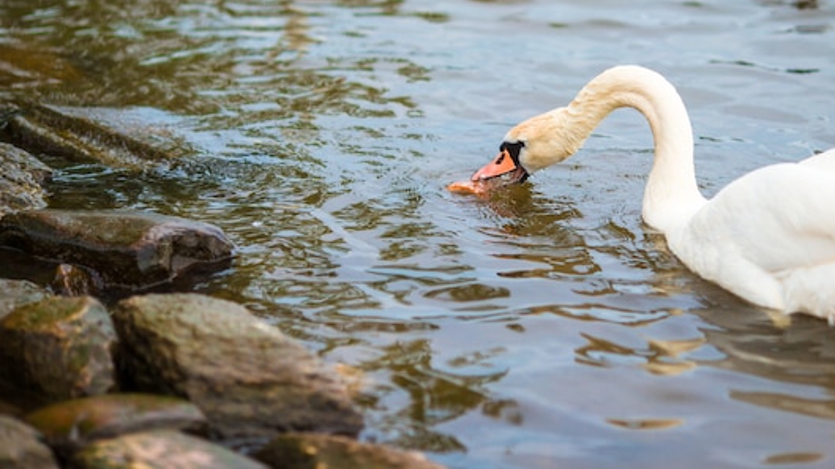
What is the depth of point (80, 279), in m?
6.492
